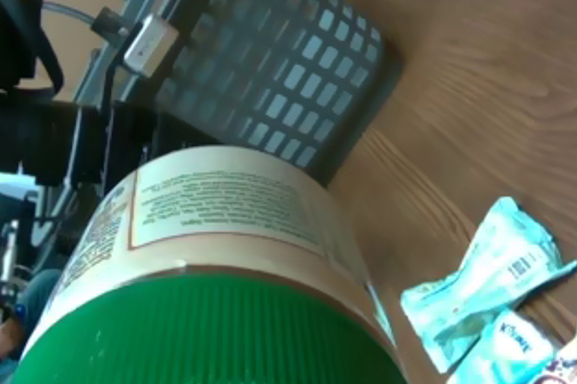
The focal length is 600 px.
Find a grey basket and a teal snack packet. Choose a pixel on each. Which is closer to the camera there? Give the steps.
Grey basket: pixel (277, 75), depth ~ 62.1 cm
Teal snack packet: pixel (512, 262), depth ~ 42.9 cm
Comparison: 42.9 < 62.1
Closer: teal snack packet
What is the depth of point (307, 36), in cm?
60.9
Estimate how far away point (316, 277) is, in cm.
9.0
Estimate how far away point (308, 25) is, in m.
0.60
